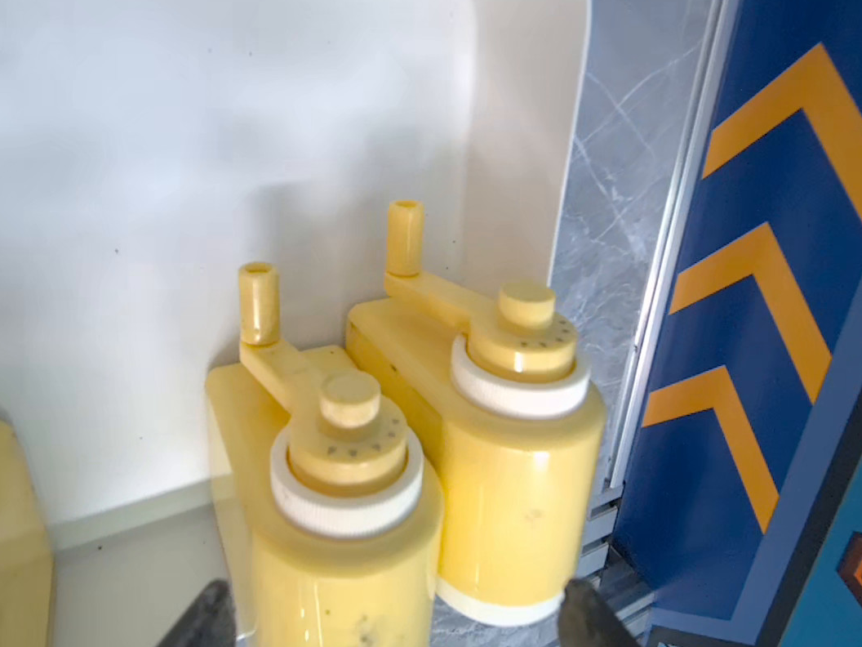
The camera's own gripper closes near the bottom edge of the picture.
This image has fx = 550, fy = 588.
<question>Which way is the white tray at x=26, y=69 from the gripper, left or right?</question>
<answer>Pretty sure it's left.</answer>
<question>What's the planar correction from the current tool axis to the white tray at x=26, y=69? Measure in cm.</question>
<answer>The gripper should go 8.7 cm left and 7.5 cm up.</answer>
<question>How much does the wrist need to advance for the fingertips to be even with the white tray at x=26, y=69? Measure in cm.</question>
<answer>Roughly 7.2 cm.</answer>
